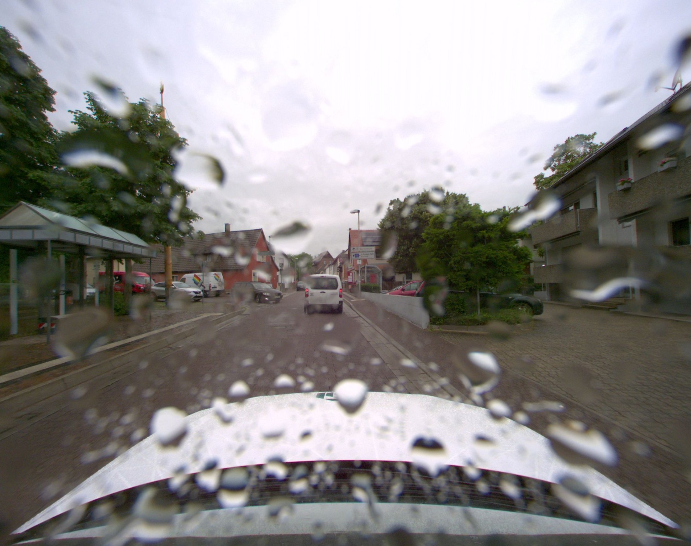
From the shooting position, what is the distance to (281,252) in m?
53.7

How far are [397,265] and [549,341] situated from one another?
18622mm

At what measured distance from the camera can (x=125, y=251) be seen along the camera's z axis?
9136 millimetres

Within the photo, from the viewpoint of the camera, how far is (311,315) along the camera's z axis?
12.7m

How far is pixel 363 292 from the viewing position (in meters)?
20.6

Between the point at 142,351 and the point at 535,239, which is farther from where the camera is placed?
the point at 535,239

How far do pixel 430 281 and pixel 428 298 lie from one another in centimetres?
113

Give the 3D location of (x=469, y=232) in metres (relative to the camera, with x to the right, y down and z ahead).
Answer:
(3.42, -1.09, 8.42)

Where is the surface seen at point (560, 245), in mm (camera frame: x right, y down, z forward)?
(15224, -1885, 21805)

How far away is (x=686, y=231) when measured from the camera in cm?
1207

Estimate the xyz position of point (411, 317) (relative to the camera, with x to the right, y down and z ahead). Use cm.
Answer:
(213, 143, 982)

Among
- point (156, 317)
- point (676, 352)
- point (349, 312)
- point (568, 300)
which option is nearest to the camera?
point (676, 352)

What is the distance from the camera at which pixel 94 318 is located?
376 inches

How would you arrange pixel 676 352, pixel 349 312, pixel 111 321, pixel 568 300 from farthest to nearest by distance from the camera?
pixel 568 300 > pixel 349 312 > pixel 111 321 > pixel 676 352

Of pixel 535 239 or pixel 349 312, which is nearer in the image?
pixel 349 312

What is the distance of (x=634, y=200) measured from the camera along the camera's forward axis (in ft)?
40.2

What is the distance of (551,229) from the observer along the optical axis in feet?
63.9

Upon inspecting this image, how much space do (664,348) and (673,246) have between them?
10047 mm

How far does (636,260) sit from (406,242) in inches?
566

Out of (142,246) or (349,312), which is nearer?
(142,246)

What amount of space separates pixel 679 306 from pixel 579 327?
7532mm

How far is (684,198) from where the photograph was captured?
33.6 ft

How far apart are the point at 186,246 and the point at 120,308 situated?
3.96 meters
